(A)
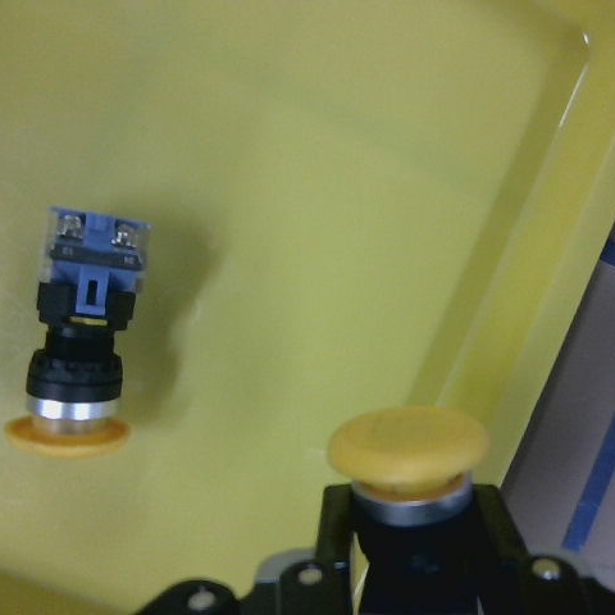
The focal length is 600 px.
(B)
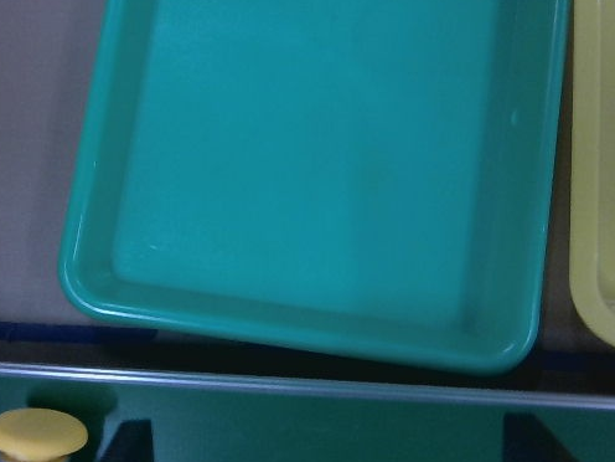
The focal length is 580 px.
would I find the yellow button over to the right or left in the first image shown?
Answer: Right
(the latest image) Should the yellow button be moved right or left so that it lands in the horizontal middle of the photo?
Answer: Right
